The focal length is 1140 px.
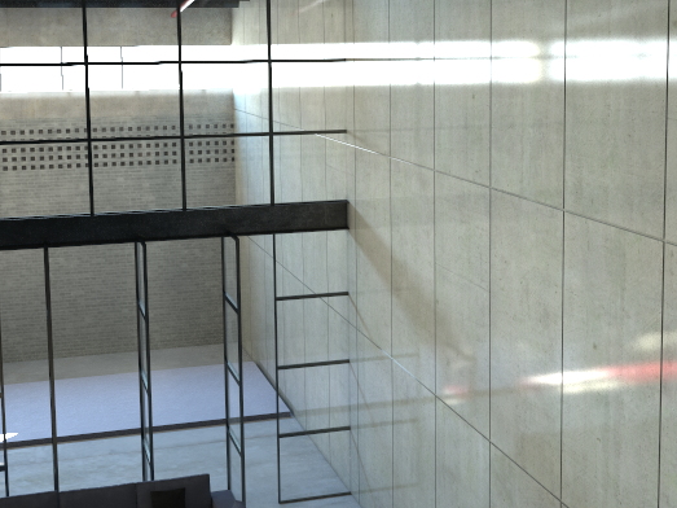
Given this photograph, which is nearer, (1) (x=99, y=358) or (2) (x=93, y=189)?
(2) (x=93, y=189)

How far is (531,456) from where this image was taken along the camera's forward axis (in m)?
9.38

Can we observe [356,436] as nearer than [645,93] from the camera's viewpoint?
No

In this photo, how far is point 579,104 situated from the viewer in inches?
319

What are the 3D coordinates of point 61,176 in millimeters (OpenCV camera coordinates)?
(-3217, -904, 13314)

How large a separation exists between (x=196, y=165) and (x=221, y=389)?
6.43 m

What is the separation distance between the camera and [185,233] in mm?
13814

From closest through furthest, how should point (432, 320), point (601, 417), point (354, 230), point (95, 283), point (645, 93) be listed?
point (645, 93), point (601, 417), point (432, 320), point (354, 230), point (95, 283)

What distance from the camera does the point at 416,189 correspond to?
11.7 m

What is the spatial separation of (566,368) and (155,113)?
6.70m

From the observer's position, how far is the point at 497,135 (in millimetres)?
9579

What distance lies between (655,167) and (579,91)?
3.77ft

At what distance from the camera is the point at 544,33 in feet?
28.1

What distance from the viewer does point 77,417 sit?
17944 millimetres

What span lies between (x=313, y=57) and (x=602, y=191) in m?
6.65

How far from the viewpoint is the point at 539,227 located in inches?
351

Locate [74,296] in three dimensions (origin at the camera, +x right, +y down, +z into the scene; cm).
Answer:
(-491, 77, 2148)

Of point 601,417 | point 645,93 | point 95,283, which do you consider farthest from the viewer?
point 95,283

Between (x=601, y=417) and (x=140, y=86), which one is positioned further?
(x=140, y=86)

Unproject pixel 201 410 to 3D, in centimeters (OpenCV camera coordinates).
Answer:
(-215, 244, 1818)

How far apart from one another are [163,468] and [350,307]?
12.3 feet

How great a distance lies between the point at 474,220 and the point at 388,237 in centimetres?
258

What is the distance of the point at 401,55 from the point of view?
11859mm
